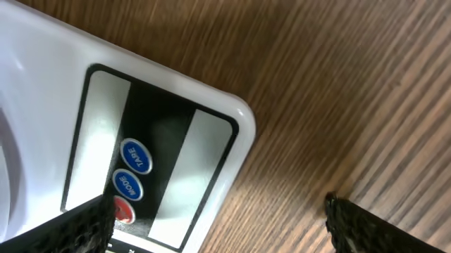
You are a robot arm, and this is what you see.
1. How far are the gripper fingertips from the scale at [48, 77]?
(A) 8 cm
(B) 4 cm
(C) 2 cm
(A) 8 cm
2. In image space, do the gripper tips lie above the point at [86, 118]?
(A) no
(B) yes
(A) no
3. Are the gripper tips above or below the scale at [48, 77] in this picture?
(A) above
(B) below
(B) below
